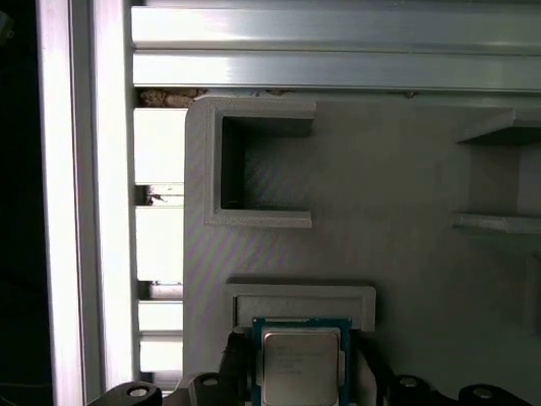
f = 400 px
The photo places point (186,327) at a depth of 16.3 cm.
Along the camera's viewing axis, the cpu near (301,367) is 14.7 cm out.
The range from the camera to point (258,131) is 15.0 cm.
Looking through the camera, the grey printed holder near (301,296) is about 15.1 cm away.
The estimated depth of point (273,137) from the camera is 16.0 cm.
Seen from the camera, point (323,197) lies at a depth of 16.1 cm.
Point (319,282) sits 16.1 cm from the camera.
